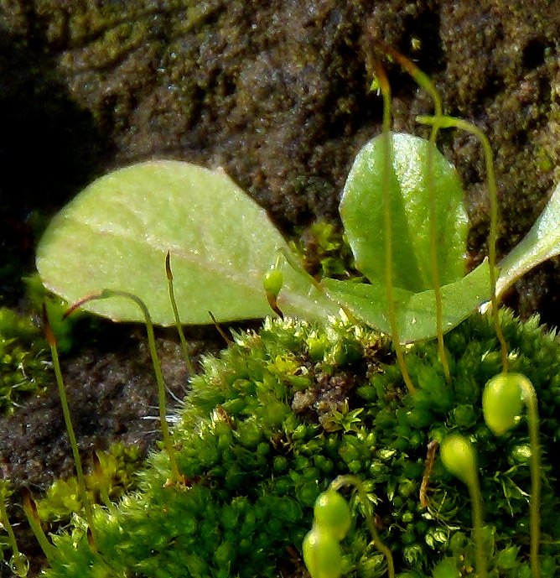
Range to the green spore capsule at (x=503, y=402) (centimetres)? -> 3.1 centimeters
Distance of the slender seta stalk at (x=429, y=170) from the lens (centimetres)? -> 3.4 centimeters
camera to the moss stem at (x=389, y=224) distance pls
In centimetres, please. -> 3.5 centimeters
